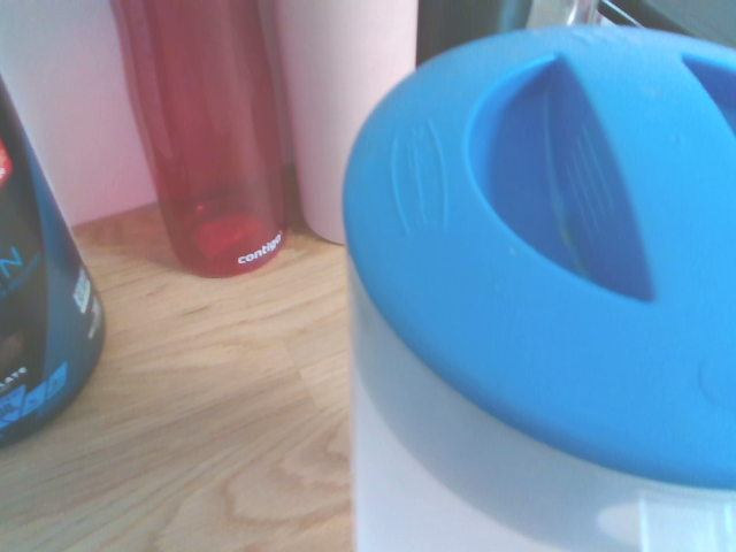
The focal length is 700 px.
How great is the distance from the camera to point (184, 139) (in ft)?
1.254

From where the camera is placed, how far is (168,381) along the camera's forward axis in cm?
40.2

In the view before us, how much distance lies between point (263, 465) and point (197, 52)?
8.43 inches

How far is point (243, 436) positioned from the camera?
0.379 meters

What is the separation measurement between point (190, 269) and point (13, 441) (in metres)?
0.145

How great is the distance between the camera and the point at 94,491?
14.08 inches

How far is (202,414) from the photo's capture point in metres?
0.388

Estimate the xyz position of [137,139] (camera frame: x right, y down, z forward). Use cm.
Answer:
(-15.6, -8.8, 47.3)

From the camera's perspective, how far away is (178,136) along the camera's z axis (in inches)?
14.99

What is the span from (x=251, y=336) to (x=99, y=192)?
16.0cm

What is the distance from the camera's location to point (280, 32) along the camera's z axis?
0.390m

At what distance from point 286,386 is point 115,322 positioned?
11.7 centimetres

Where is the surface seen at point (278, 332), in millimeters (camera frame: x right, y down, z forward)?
(-55, 39, 426)

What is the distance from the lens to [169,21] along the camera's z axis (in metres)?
0.333

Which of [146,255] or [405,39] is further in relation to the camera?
[146,255]

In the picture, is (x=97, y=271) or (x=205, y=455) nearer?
(x=205, y=455)

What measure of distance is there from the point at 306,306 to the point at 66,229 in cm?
14.8

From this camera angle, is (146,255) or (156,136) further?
(146,255)

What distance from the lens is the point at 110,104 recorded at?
447 mm

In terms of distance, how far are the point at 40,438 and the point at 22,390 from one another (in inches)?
1.65

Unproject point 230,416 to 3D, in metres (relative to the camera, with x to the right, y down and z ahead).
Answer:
(-0.077, 0.082, 0.387)
